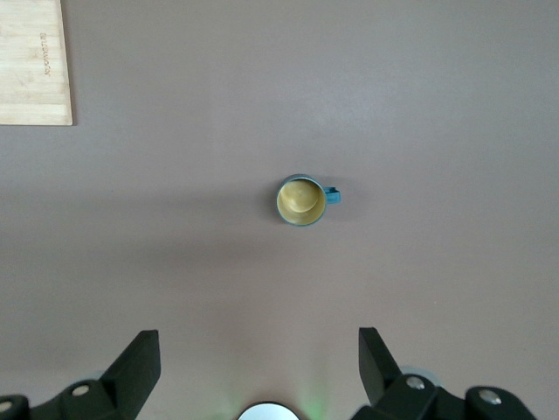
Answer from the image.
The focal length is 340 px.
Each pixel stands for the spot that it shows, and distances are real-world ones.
Please determine how far apart the spot at pixel column 174, row 194 and the spot at pixel column 255, row 145 are. Round it. Say it as you would aloud. -> Seven inches
Tell me the distance from the camera to the spot at pixel column 45, row 110. Round it. Say it as you would aloud. -> Twenty-four inches
Where along the depth axis is the spot at pixel column 403, row 284, counting from the camera? Round it. Say it as you would aloud. -> Twenty-six inches
Please identify which of the spot at pixel column 255, row 145 and the spot at pixel column 96, row 366 is nearest the camera. -> The spot at pixel column 255, row 145
Compute the norm of the vector from the spot at pixel column 291, row 306 to the spot at pixel column 403, row 284. Round it. Say it as you would aloud. -> Nine inches
camera to the spot at pixel column 75, row 274 distance pls
Round it. Say it as you would aloud. -> Twenty-seven inches
